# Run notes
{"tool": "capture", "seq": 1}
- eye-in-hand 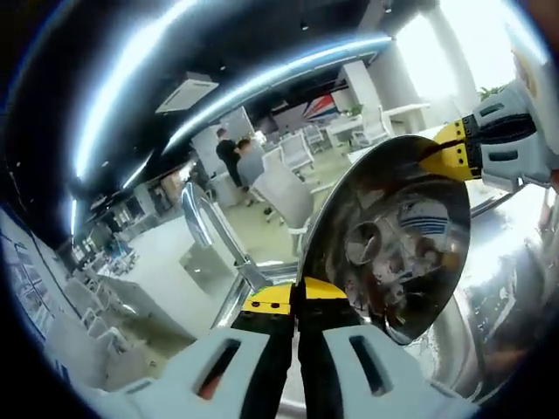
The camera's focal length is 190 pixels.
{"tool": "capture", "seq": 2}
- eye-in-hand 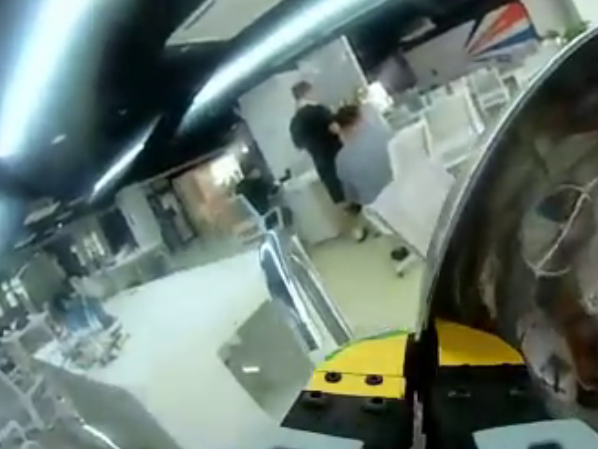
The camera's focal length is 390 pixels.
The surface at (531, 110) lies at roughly 0.09 meters from the camera.
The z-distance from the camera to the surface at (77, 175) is 5.17 meters.
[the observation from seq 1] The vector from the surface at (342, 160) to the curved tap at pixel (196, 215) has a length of 4.06 meters.
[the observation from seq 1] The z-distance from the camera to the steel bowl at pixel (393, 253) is 0.15 meters.
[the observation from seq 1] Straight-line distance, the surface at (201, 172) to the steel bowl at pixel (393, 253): 5.14 meters.
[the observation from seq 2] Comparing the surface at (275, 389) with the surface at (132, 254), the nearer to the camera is the surface at (275, 389).
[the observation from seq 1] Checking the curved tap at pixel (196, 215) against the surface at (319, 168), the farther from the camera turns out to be the surface at (319, 168).
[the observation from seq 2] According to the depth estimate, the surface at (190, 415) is 1.22 meters from the camera.
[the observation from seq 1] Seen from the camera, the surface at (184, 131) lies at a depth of 4.07 meters.
